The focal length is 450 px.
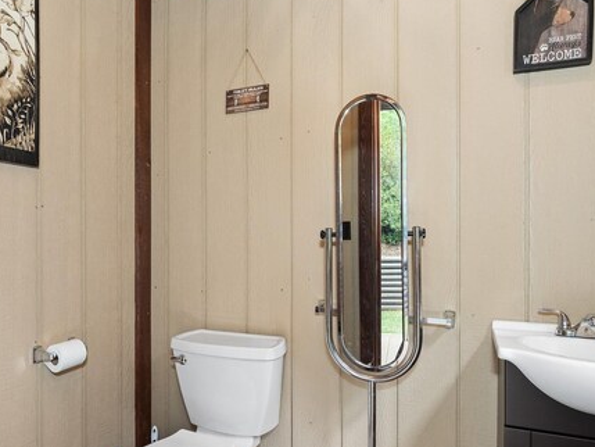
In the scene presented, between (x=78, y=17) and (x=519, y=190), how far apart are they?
169cm

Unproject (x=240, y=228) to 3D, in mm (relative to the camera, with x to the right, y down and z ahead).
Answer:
(-240, 22, 1862)

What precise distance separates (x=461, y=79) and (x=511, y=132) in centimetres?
24

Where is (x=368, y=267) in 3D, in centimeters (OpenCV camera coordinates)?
(25, 16, 164)

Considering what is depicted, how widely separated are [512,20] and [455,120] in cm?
34

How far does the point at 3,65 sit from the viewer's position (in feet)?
4.53

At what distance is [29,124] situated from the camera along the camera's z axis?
1461mm

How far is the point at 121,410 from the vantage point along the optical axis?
1.84m

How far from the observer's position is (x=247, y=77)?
1.87 meters

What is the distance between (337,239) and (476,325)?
545 millimetres

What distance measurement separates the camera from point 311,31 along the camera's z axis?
1.79 metres

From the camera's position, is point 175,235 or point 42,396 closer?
point 42,396

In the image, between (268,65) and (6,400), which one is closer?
(6,400)

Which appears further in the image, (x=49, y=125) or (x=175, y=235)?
(x=175, y=235)

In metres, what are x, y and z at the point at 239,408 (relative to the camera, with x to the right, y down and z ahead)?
(-0.22, 0.69, 1.63)

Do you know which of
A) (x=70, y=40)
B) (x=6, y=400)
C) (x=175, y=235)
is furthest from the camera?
(x=175, y=235)

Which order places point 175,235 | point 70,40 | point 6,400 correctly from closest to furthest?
1. point 6,400
2. point 70,40
3. point 175,235

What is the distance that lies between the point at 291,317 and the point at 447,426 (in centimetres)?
66

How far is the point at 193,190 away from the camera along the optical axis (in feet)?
6.39

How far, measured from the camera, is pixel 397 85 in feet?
5.48

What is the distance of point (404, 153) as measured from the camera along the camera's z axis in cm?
163

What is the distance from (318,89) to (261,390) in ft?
3.77

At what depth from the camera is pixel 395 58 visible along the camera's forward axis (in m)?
1.67
